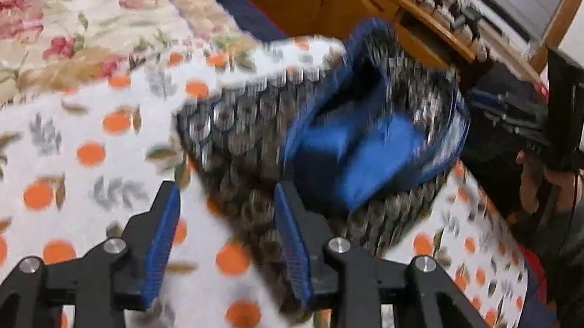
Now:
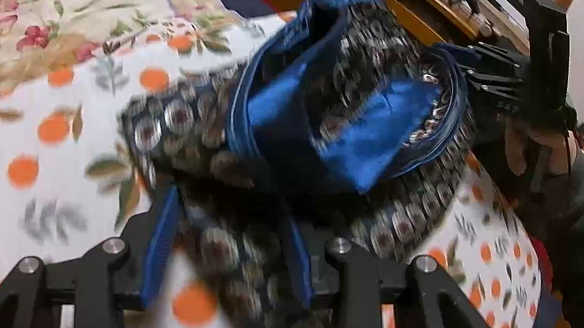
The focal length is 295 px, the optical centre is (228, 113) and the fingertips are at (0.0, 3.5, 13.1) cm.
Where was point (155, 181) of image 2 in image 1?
[208, 163]
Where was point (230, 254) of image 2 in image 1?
[269, 210]
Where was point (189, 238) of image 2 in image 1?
[232, 204]
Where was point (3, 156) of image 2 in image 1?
[71, 141]
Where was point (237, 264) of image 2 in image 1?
[273, 221]
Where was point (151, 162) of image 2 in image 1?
[203, 149]
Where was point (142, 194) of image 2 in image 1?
[193, 176]
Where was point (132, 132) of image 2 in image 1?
[186, 127]
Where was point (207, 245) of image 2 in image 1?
[250, 204]
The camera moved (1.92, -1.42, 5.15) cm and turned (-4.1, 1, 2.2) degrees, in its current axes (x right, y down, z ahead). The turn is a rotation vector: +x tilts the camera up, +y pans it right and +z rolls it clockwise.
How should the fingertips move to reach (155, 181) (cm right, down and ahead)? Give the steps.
Match in image 1: (208, 163)
Lens distortion: small
With the camera's turn undone = (208, 163) rotated by (4.1, -1, -2.2) degrees = (205, 142)
Parallax in x = 205 − 155 = 50 px
Pixels from centre = 205 − 228 = -23 px
Depth = (focal length × move right − pixels from centre × move ahead) ÷ parallax = (295 × 1.92 − (-23) × 5.15) ÷ 50 = (566.4 − (-118.45)) ÷ 50 = 684.85 ÷ 50 = 13.7 cm
Right of the camera ≈ -3.5 cm
Down from the camera ≈ 3.3 cm
From the fingertips = (right, down, depth) − fingertips = (-3.5, 3.3, 13.7) − (0.0, 3.5, 13.1) = (-3.5, -0.2, 0.6) cm
If I closed now, would that point be between the fingertips? maybe
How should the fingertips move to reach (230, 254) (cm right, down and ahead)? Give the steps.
Match in image 1: (269, 210)
Lens distortion: too large to triangulate
Estimated depth ≈ 11.3 cm
Right of the camera ≈ 0.1 cm
Down from the camera ≈ 5.9 cm
From the fingertips = (right, down, depth) − fingertips = (0.1, 5.9, 11.3) − (0.0, 3.5, 13.1) = (0.1, 2.4, -1.8) cm
If I closed now, would that point be between the fingertips? no
